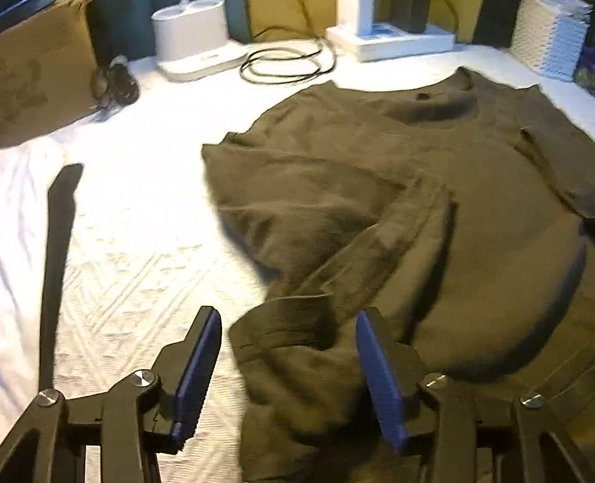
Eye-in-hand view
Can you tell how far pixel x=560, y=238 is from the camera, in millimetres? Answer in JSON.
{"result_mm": 184}
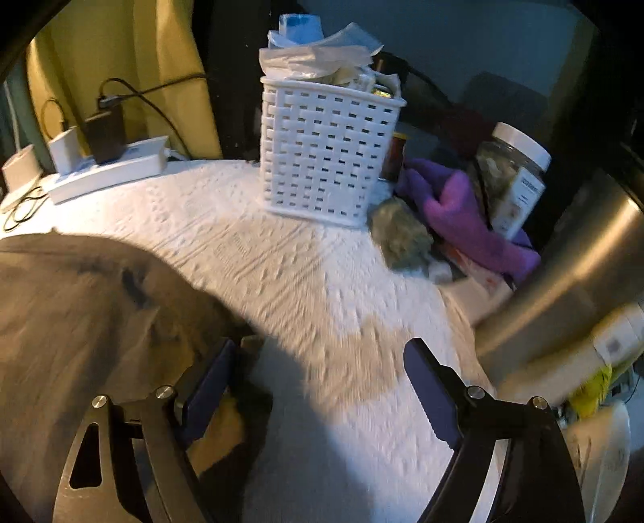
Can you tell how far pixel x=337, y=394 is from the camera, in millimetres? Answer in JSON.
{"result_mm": 124}
